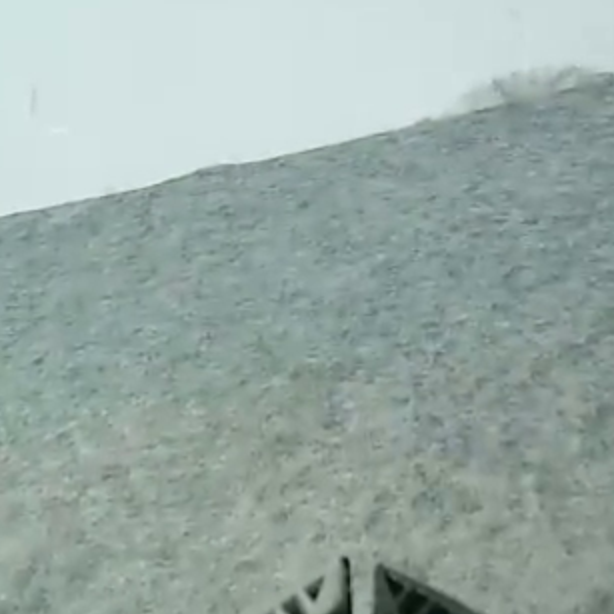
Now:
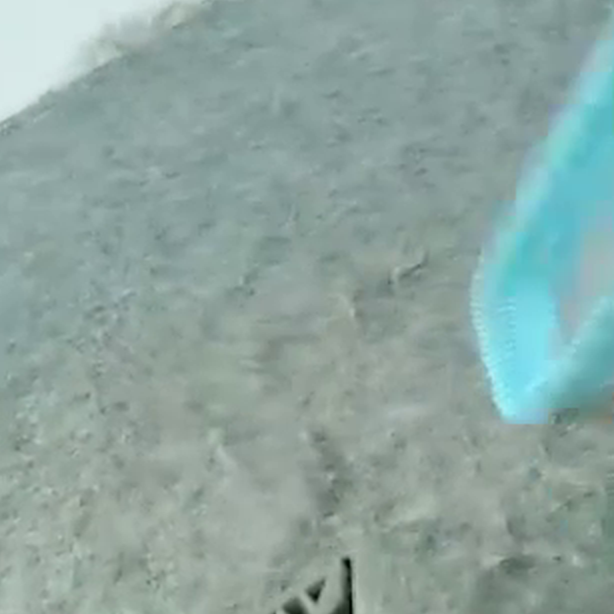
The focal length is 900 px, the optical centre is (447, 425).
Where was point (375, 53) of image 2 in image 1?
out of view
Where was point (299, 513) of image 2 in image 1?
[598, 585]
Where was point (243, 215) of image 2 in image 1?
[594, 278]
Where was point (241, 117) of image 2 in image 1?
[611, 188]
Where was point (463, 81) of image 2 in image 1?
out of view
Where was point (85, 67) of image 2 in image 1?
[469, 106]
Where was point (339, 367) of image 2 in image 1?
out of view
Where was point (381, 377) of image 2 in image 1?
out of view
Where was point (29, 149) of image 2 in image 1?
[400, 163]
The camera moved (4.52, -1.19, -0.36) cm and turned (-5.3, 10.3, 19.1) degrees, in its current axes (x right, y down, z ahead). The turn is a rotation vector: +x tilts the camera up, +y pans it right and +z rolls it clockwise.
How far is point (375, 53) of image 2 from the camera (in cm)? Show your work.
In image 1: out of view, so can't triangulate
Estimated depth ≈ 37.5 cm
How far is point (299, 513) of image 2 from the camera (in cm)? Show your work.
In image 1: (598, 585)
Lens distortion: small
Without the rotation = (598, 585) rotated by (5.3, -10.3, -19.1) degrees = (466, 469)
Disparity in x = 466 - 299 = 167 px
Pixels from centre = 466 - 447 = 19 px
Depth = (focal length × move right - pixels from centre × move ahead) / disparity = (900 × 4.52 - 19 × (-0.36)) / 167 = (4068 - (-6.84)) / 167 = 4074.84 / 167 = 24.4 cm
